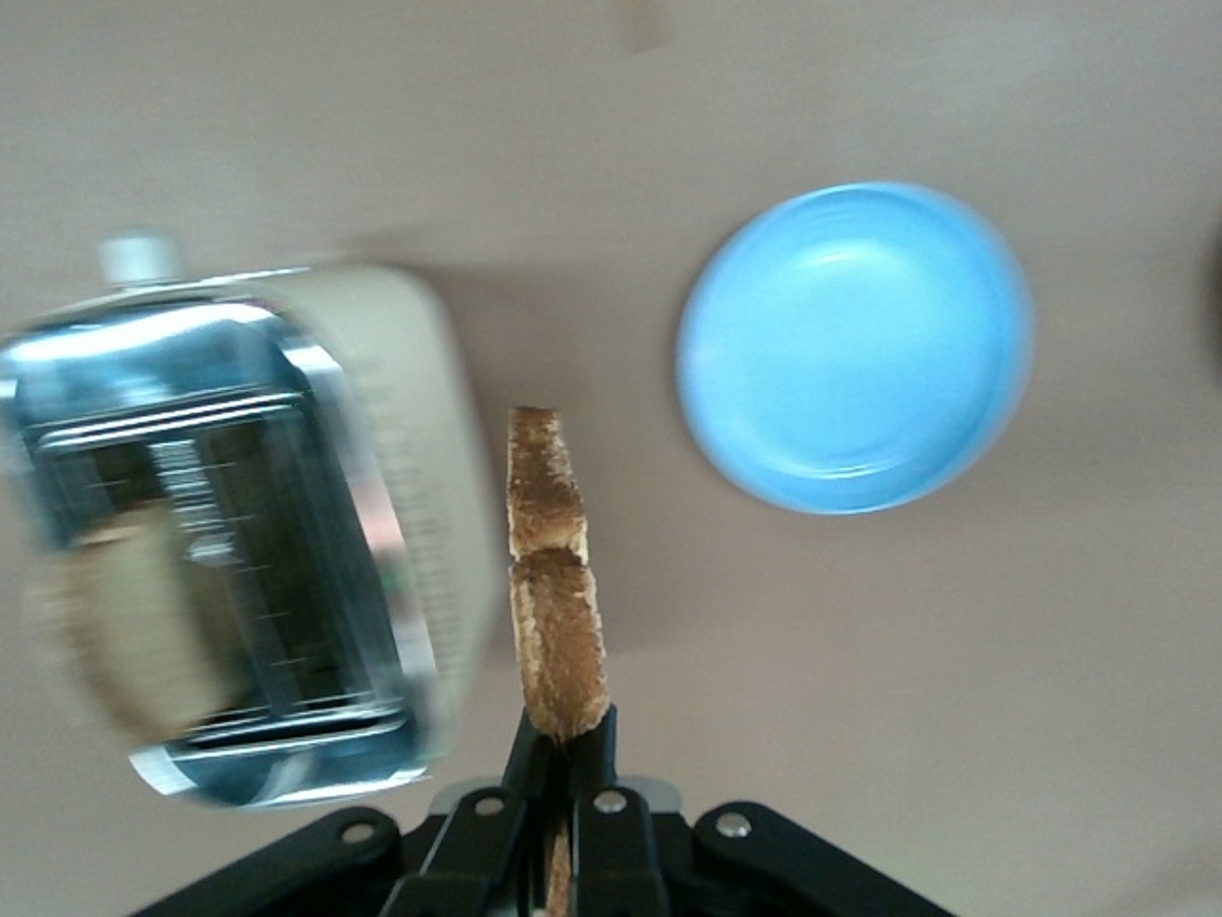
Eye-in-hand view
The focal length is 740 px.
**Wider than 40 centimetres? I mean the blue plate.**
No.

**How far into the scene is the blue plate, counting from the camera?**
45.3 centimetres.

